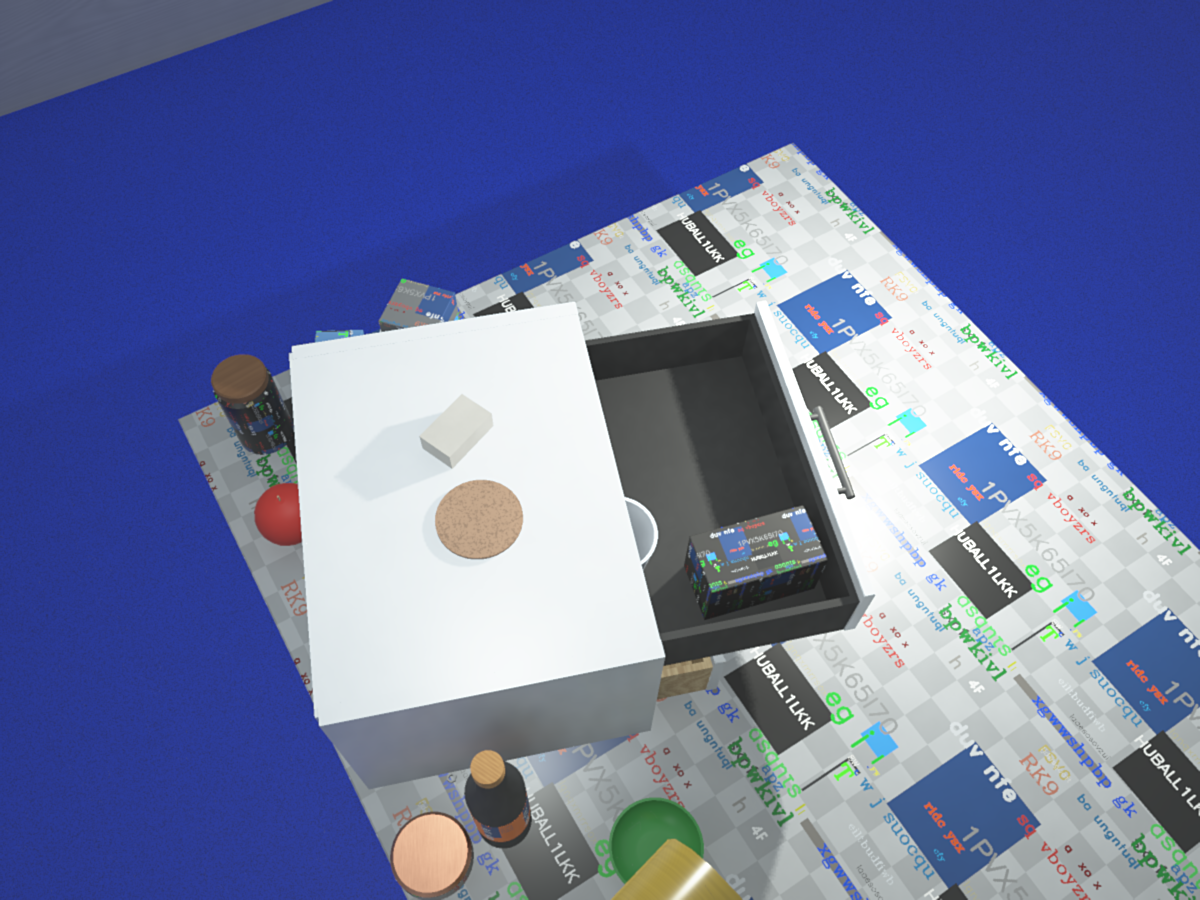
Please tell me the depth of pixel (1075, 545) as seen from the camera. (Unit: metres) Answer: 1.30 m
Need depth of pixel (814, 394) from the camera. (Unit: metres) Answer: 1.42 m
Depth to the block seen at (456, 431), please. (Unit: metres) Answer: 1.06 m
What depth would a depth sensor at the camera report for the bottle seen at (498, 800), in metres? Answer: 0.97 m
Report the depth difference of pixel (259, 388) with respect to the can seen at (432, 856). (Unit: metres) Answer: 0.18 m
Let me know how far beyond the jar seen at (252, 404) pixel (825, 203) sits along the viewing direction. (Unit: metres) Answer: 0.34 m
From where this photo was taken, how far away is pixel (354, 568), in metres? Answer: 1.01 m
